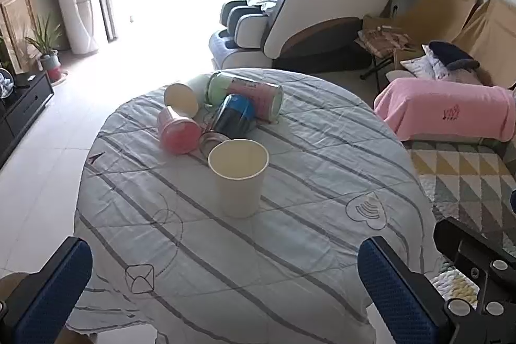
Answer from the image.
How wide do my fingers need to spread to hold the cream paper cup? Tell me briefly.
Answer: Somewhere near 5.7 cm.
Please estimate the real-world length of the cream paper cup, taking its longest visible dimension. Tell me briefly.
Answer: It's 10.3 cm long.
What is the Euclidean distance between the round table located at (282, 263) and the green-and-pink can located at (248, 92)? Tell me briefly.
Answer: That's roughly 30.3 cm.
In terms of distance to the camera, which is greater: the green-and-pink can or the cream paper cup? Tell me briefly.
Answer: The green-and-pink can is further.
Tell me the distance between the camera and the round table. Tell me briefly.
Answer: It's about 36.4 cm away.
